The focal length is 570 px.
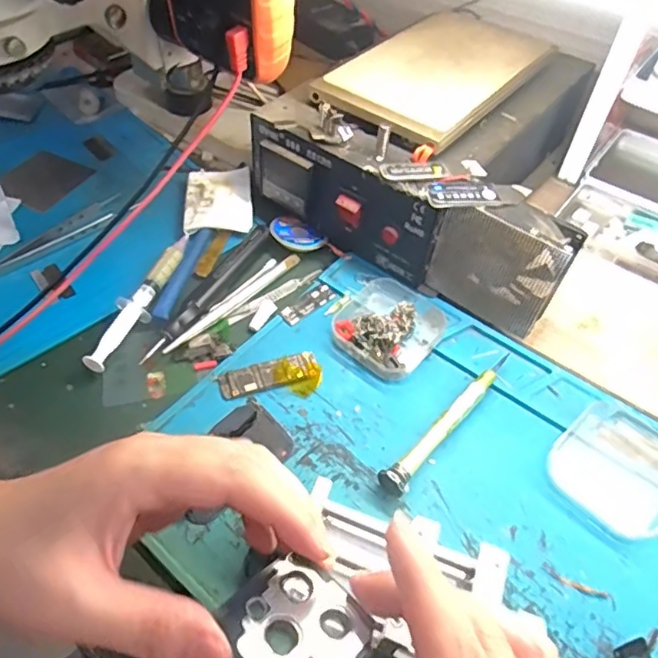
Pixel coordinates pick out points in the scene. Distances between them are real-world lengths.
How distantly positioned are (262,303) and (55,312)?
14.7 centimetres

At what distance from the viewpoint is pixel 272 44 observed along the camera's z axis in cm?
32.7

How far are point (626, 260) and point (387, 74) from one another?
0.237 m

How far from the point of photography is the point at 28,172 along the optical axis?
1.598 feet

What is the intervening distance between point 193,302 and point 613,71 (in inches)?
14.25

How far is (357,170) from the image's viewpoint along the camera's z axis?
0.388 meters

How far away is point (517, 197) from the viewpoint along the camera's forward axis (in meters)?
0.362

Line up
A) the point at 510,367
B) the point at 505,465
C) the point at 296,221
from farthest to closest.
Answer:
the point at 296,221, the point at 510,367, the point at 505,465

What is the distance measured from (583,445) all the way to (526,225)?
13.3 centimetres

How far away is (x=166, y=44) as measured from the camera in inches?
17.42

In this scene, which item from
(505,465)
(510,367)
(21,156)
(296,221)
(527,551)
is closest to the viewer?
(527,551)

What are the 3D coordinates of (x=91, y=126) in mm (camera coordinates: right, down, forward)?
(-230, -196, 531)

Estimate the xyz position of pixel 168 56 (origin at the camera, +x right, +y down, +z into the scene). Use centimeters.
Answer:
(-13.1, -22.2, 44.7)

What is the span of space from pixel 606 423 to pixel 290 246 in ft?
0.799

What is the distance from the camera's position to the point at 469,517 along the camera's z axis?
1.056 feet

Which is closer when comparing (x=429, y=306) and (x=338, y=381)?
(x=338, y=381)

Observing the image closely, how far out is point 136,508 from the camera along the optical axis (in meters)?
0.214

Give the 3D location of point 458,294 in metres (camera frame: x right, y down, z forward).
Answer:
(0.092, -0.025, 0.413)

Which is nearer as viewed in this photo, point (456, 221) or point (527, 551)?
point (527, 551)

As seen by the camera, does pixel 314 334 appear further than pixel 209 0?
Yes

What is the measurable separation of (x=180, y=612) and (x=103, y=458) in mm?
63

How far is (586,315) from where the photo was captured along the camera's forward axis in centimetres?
42.5

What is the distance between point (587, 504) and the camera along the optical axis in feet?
1.080
